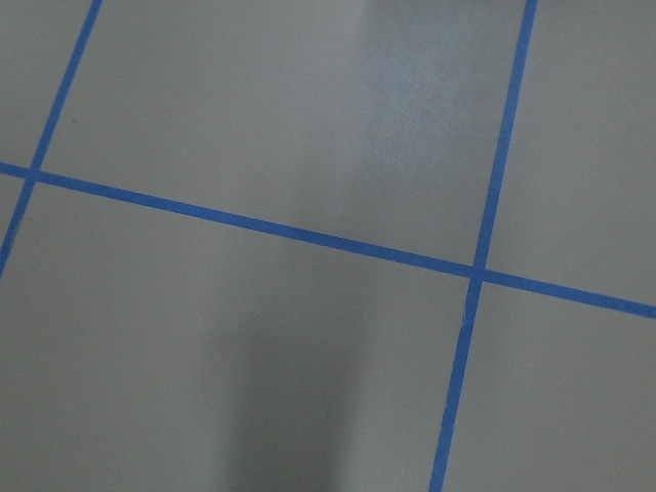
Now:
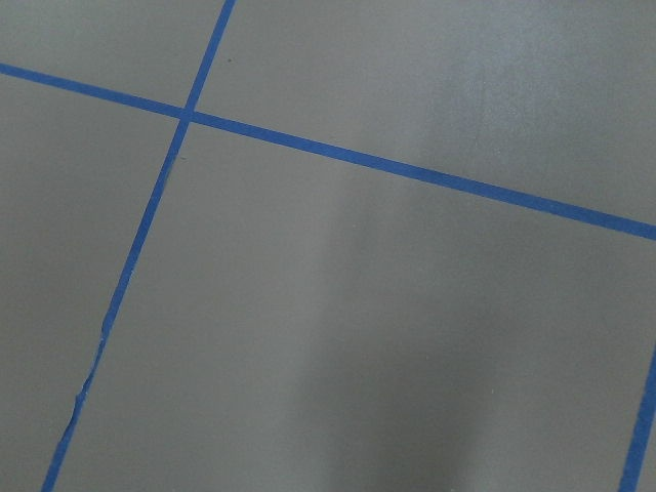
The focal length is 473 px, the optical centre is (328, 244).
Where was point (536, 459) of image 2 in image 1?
[368, 438]
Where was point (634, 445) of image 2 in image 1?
[448, 411]
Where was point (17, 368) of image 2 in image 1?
out of view
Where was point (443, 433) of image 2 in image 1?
[285, 428]
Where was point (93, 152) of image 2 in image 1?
out of view
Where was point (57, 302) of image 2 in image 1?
out of view
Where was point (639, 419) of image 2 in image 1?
[450, 389]
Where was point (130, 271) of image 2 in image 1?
out of view
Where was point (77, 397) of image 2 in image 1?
out of view
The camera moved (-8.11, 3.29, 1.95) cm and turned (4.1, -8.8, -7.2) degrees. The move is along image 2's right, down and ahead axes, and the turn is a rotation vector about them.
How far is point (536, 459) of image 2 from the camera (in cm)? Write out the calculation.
In image 1: (368, 438)
Lens distortion: small
With the camera's turn undone = (368, 438) rotated by (-4.1, 8.8, 7.2) degrees = (417, 492)
Parallax in x = 417 − 536 = -119 px
Pixels from centre = 417 − 328 = 89 px
Depth = (focal length × move right − pixels from centre × move ahead) ÷ parallax = (473 × (-8.11) − 89 × 1.95) ÷ (-119) = (-3836.03 − 173.55) ÷ (-119) = -4009.58 ÷ (-119) = 33.7 cm
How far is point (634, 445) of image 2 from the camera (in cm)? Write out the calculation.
In image 1: (448, 411)
Lens distortion: small
With the camera's turn undone = (448, 411) rotated by (-4.1, 8.8, 7.2) degrees = (507, 480)
Parallax in x = 507 − 634 = -127 px
Pixels from centre = 507 − 328 = 179 px
Depth = (focal length × move right − pixels from centre × move ahead) ÷ parallax = (473 × (-8.11) − 179 × 1.95) ÷ (-127) = (-3836.03 − 349.05) ÷ (-127) = -4185.08 ÷ (-127) = 33.0 cm
